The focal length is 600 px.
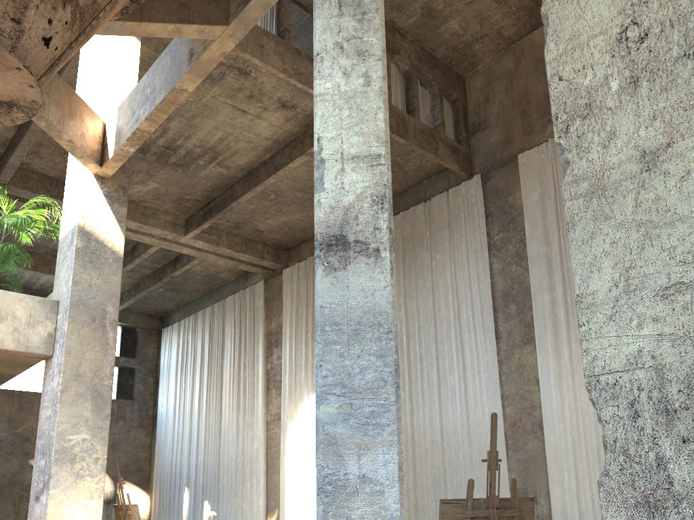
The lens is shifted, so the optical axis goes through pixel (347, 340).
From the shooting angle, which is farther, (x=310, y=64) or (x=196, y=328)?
(x=196, y=328)

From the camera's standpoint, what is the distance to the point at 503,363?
12547 mm

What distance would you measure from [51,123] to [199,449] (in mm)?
16056

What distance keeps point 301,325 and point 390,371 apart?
51.7 ft

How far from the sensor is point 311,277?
17868 mm

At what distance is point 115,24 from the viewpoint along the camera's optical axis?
532cm

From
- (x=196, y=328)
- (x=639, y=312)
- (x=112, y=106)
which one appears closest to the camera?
(x=639, y=312)

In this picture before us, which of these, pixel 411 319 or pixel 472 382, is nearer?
pixel 472 382

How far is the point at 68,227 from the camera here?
7.70 m

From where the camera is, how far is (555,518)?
10983 mm

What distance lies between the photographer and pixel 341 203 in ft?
8.10

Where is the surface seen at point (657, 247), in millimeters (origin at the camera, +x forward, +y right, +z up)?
(2164, 1127, 338)

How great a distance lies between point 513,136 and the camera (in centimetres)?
1330

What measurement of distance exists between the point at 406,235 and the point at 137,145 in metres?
8.92

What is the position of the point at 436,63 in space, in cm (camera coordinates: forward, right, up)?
(1394, 209, 648)

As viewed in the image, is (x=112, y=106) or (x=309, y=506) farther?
(x=309, y=506)

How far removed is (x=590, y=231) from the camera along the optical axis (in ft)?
7.77

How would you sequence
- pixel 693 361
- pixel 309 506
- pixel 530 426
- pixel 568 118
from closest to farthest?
pixel 693 361 → pixel 568 118 → pixel 530 426 → pixel 309 506

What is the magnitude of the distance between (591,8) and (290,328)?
16.0m

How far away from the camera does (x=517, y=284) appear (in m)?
12.6

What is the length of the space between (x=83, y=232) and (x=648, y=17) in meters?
6.84

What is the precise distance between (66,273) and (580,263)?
22.1ft

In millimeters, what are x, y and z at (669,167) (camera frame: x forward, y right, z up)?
(2175, 1177, 632)
